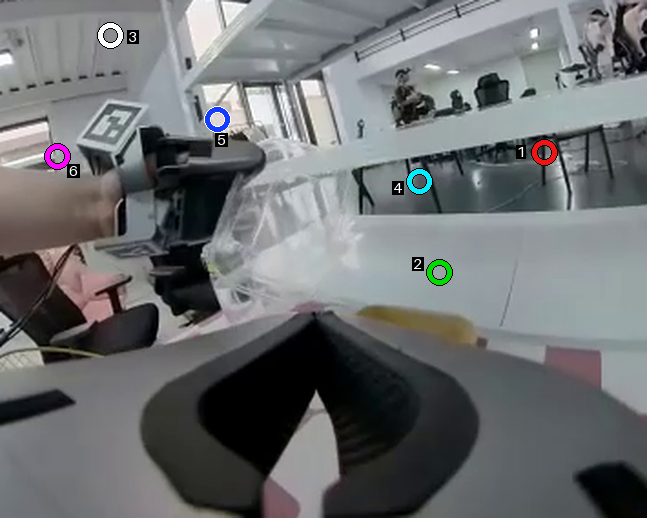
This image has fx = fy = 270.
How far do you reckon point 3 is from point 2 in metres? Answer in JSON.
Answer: {"answer_m": 3.58}
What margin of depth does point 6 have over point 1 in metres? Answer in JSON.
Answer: {"answer_m": 0.60}
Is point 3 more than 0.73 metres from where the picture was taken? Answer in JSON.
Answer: {"answer": true}
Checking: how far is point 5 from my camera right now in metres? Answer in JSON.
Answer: {"answer_m": 3.83}
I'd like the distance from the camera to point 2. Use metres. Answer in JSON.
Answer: {"answer_m": 0.70}
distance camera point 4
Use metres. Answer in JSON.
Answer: {"answer_m": 3.11}
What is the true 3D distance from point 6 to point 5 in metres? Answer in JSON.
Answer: {"answer_m": 2.40}
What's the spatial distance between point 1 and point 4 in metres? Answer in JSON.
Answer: {"answer_m": 1.51}
